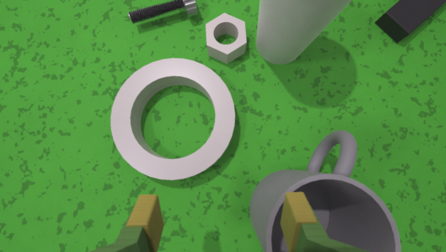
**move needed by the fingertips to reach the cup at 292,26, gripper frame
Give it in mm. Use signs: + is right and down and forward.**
(51, -80, 92)

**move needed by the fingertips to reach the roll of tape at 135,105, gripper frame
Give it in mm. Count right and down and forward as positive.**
(-79, -13, 111)

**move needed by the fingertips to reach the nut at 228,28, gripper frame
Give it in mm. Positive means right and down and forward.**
(9, -74, 166)

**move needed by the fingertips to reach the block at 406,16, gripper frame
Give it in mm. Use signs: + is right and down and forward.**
(185, -85, 160)

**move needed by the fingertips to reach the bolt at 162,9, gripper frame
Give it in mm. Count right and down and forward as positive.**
(-58, -91, 172)

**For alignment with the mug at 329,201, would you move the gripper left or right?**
right

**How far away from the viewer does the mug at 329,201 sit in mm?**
193

